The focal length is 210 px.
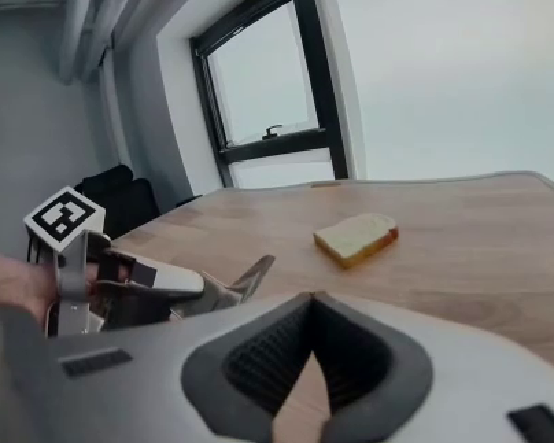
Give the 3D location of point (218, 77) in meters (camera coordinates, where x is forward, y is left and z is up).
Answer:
(1.211, 0.434, 0.967)

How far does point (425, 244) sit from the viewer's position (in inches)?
11.19

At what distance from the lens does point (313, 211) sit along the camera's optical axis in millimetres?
537

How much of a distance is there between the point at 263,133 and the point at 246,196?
0.580 metres

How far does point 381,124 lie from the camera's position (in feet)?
2.637

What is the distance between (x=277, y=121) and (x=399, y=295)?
114.5 cm

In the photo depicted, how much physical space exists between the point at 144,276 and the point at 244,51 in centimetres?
135.5

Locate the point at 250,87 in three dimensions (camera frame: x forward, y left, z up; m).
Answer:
(1.119, 0.188, 0.818)

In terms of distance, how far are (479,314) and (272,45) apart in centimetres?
133.6

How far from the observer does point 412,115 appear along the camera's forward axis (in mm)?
705

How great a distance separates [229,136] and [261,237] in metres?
1.151

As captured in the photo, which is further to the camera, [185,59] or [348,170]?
[185,59]

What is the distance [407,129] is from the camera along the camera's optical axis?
74.4 centimetres

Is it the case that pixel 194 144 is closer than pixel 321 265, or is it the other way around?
pixel 321 265

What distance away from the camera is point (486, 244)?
22.4cm

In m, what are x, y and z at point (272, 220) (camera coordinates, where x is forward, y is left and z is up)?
(0.558, 0.013, 0.003)

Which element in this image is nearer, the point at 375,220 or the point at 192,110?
the point at 375,220

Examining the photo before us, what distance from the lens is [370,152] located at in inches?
35.53

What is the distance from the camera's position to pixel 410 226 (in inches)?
13.44

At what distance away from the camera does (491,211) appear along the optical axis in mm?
276

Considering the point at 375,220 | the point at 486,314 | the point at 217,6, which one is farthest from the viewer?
the point at 217,6

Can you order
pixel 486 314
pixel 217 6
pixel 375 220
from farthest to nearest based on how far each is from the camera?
pixel 217 6
pixel 375 220
pixel 486 314

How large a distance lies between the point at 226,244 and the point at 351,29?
1.035 metres
